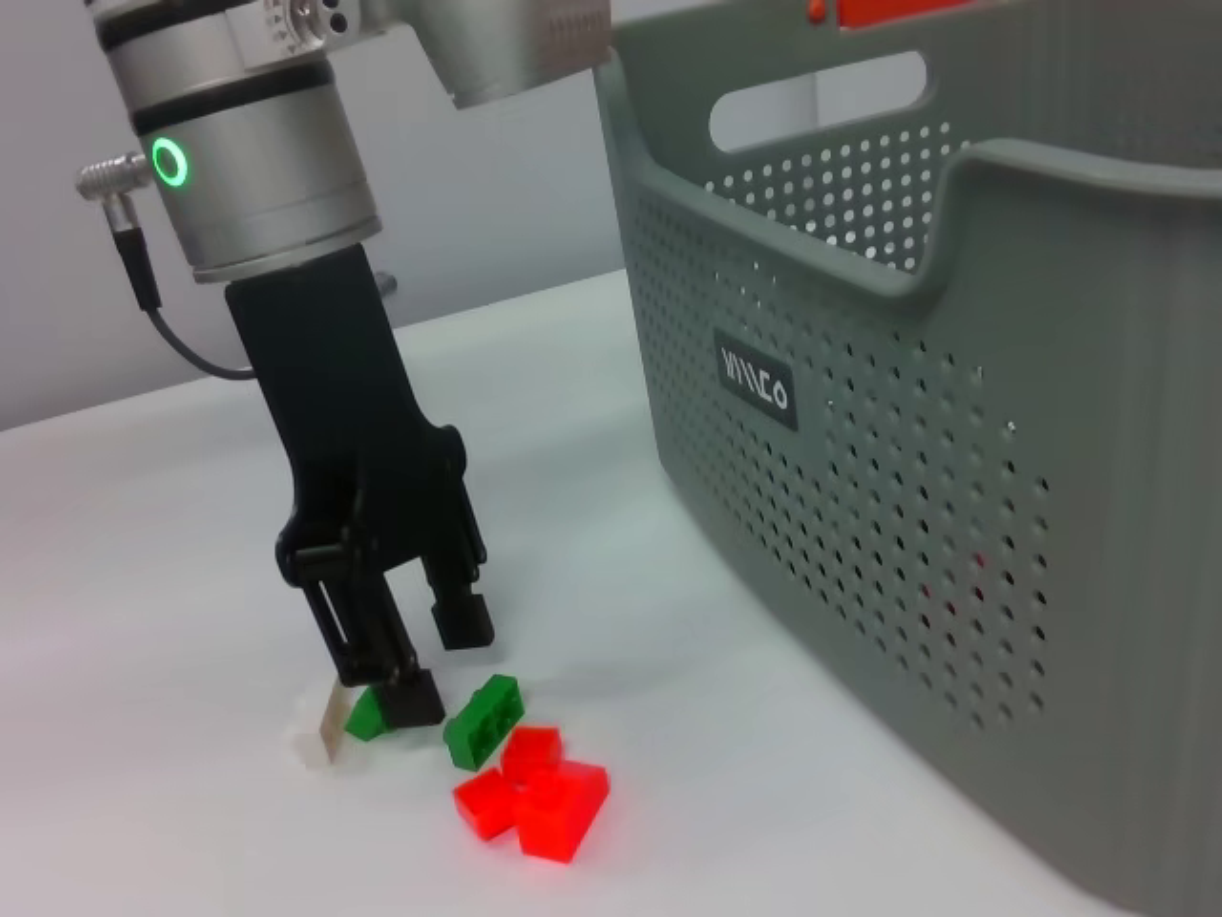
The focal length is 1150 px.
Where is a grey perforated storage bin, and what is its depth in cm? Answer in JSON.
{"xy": [969, 497], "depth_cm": 28.3}
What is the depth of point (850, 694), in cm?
39.4
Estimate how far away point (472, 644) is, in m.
0.43
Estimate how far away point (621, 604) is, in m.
0.46
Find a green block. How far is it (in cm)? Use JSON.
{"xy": [485, 721], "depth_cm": 39.0}
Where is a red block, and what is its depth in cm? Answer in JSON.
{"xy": [562, 801], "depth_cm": 35.0}
